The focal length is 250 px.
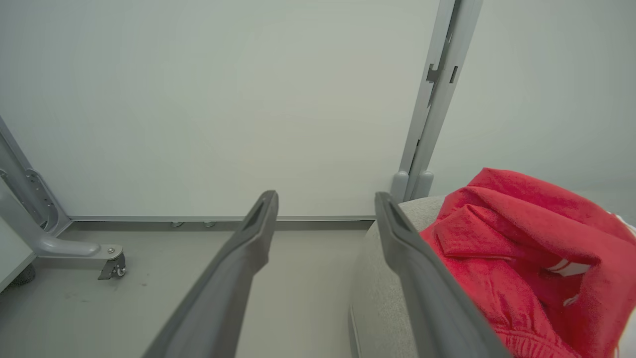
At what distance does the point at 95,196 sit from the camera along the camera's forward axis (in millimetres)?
638

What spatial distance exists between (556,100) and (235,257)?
789 mm

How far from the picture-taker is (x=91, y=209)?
660 millimetres

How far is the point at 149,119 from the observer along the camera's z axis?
0.536 meters

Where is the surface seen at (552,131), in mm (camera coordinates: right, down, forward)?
(596, -120, 595)

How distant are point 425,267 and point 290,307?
57.5 centimetres

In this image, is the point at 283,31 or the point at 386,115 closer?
the point at 283,31

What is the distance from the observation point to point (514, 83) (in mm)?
530

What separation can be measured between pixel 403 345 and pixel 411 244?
24.3 cm

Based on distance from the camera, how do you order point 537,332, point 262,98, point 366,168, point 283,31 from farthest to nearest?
point 366,168 > point 262,98 > point 283,31 > point 537,332

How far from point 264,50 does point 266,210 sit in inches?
18.62

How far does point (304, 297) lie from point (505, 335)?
0.482m

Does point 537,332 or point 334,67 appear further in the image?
point 334,67

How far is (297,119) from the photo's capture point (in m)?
0.557

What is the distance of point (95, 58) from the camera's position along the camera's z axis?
1.513ft

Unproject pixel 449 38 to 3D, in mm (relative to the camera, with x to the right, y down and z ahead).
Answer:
(270, -288, 490)

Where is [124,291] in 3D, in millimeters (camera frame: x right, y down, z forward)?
(-474, 278, 580)

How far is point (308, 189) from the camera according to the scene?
664 millimetres

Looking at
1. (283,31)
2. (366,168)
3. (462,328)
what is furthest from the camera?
(366,168)

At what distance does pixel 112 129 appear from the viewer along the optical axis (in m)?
0.542

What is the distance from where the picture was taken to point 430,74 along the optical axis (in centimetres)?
52.2

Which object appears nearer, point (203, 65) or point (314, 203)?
point (203, 65)

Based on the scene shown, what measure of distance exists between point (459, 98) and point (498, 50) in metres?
0.115
